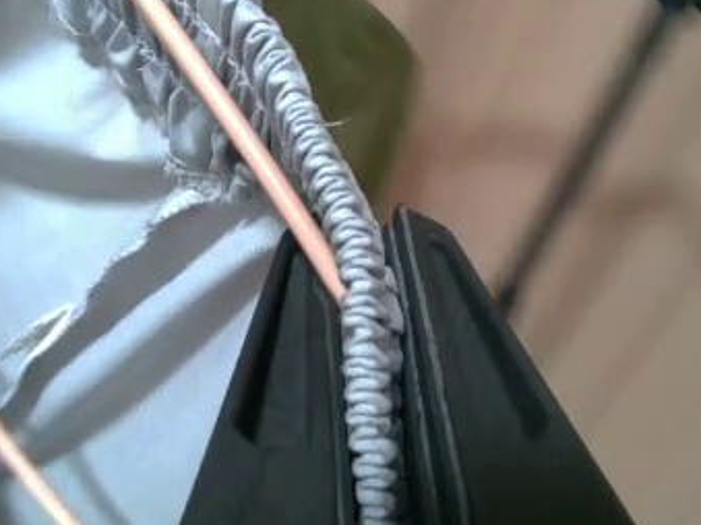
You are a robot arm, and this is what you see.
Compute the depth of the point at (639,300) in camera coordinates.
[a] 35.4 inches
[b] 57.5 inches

[a] 35.4 inches

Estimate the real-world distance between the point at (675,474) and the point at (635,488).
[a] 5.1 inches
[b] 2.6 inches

[b] 2.6 inches

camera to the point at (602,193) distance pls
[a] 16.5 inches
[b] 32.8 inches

[b] 32.8 inches

